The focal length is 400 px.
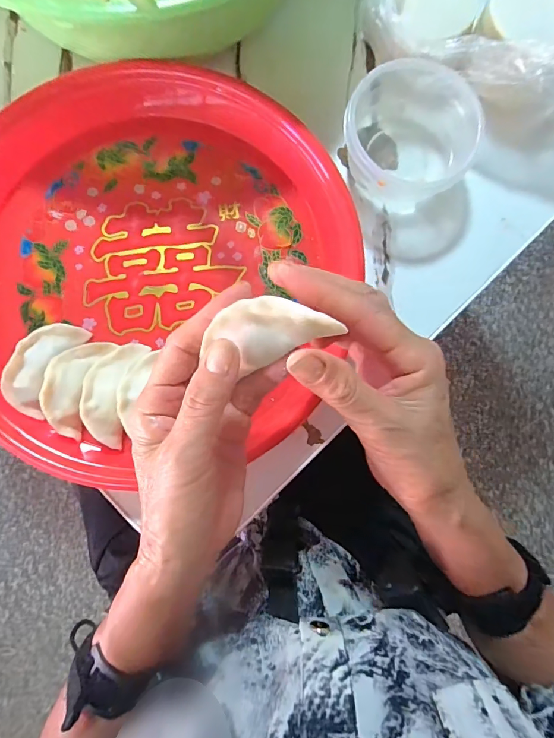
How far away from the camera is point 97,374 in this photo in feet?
0.961

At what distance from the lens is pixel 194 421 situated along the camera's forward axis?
0.606 ft

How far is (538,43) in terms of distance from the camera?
0.997ft

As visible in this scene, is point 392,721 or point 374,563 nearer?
point 392,721

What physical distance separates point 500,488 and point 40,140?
1.075 metres

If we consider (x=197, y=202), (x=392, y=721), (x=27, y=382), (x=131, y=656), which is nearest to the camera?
(x=392, y=721)

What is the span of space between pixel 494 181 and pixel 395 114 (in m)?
0.101

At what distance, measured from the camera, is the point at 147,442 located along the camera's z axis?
203 millimetres

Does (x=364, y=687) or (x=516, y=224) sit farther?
(x=516, y=224)

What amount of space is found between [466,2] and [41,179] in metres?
0.353

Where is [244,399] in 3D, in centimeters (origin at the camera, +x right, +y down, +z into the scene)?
(-1.9, 1.7, 22.6)

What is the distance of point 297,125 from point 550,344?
0.942 metres

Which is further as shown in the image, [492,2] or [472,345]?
[472,345]

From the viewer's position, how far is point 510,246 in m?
0.344

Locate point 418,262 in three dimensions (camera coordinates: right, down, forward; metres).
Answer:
(0.120, -0.091, 0.348)

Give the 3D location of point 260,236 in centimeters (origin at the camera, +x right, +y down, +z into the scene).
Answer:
(-1.4, -10.8, 32.9)

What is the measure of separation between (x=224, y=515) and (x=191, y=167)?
276mm

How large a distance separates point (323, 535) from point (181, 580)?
172 millimetres

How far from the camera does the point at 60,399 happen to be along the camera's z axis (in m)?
0.291

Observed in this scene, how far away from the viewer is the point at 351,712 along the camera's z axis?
18.5 centimetres

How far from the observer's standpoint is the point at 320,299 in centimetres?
19.7

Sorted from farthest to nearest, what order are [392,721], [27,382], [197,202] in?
[197,202]
[27,382]
[392,721]

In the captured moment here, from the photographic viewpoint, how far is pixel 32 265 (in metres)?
0.316
